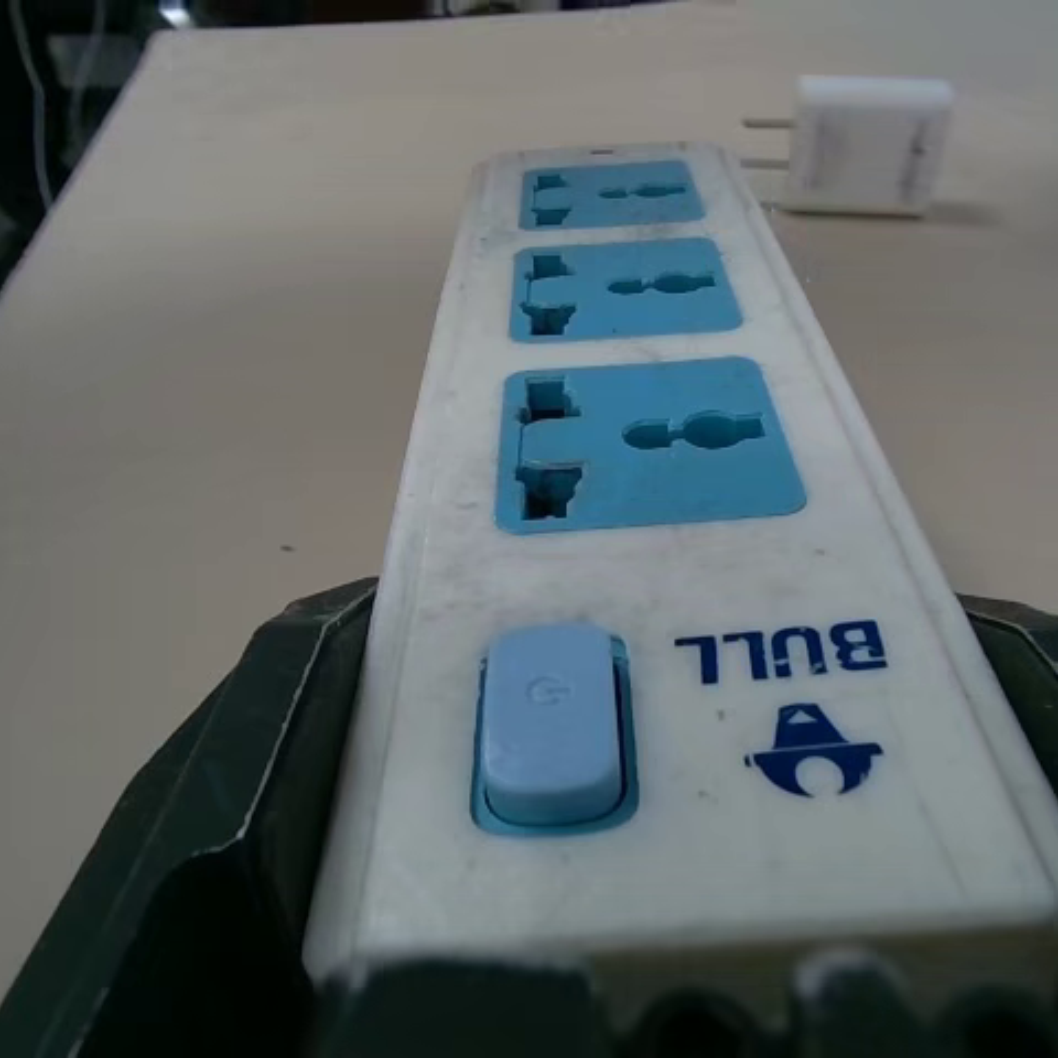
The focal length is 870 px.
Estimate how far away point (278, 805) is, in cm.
6.2
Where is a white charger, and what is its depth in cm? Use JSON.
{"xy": [867, 133], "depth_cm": 24.1}
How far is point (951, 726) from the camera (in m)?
0.068
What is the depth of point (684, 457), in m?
0.097
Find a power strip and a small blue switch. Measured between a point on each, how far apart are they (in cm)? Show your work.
Power strip: at (686, 732), depth ≈ 7.0 cm
Small blue switch: at (547, 743), depth ≈ 6.6 cm
Difference across the image ≈ 1.1 cm
Depth difference = 7.0 - 6.6 = 0.4 cm
Straight-line distance = sqrt(difference across the image^2 + depth difference^2) = sqrt(1.1^2 + 0.4^2) = 1.2 cm
